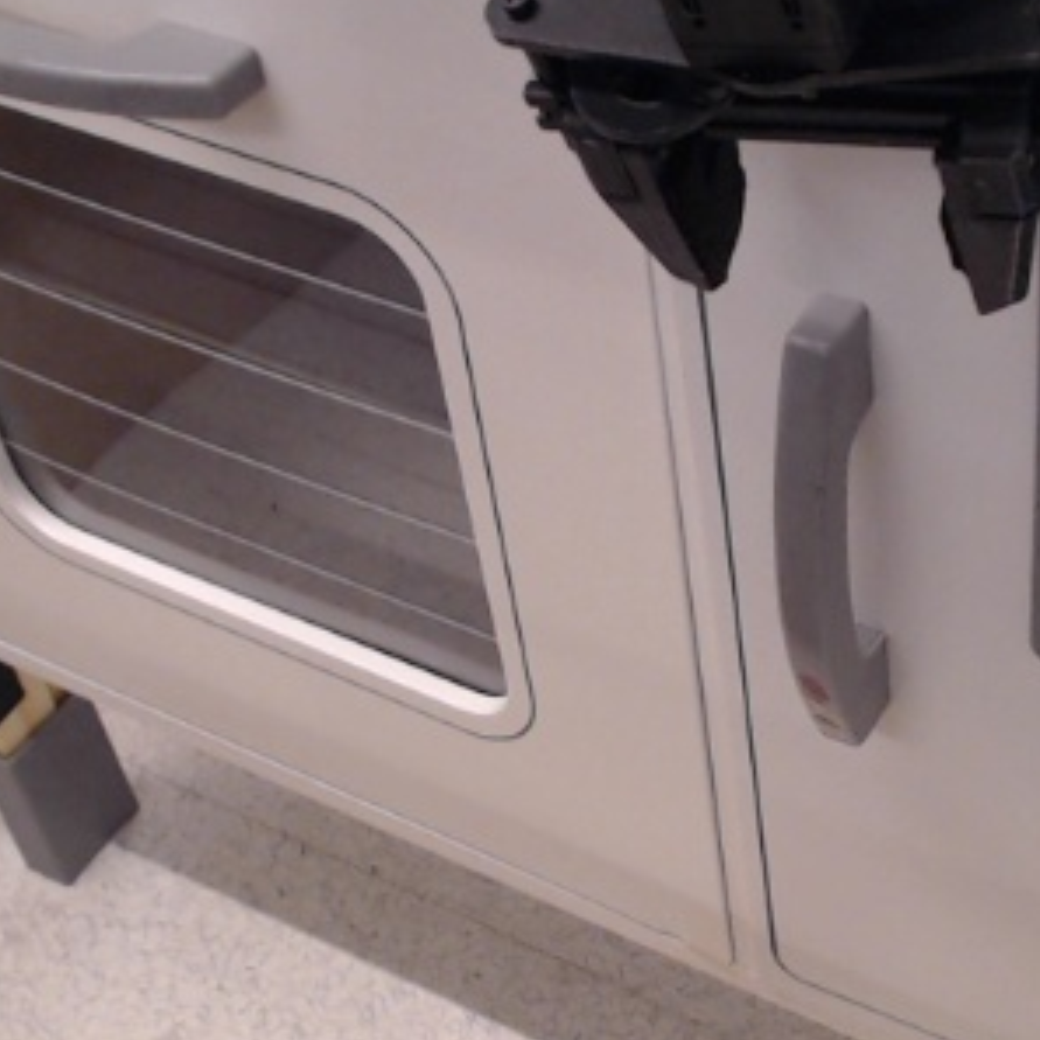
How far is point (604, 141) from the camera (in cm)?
36.4
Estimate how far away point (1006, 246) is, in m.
0.366
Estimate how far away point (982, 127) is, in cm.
34.5
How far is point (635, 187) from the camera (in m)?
0.375
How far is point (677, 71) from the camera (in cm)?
34.7
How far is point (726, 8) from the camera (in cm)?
32.8
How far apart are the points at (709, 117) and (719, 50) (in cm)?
2.9
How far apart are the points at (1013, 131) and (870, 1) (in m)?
0.031
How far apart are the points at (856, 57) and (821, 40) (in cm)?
1.0
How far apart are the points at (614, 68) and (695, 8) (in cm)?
3.6
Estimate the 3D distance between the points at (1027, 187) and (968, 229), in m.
0.015
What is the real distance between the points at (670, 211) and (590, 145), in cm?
2.1
